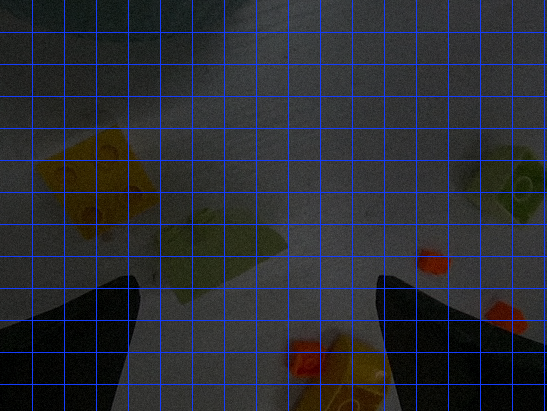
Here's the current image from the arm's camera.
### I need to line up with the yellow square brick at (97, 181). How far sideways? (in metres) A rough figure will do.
Left 0.06 m

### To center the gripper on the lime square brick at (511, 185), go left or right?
Right

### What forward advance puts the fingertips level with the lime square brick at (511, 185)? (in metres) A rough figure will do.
0.07 m

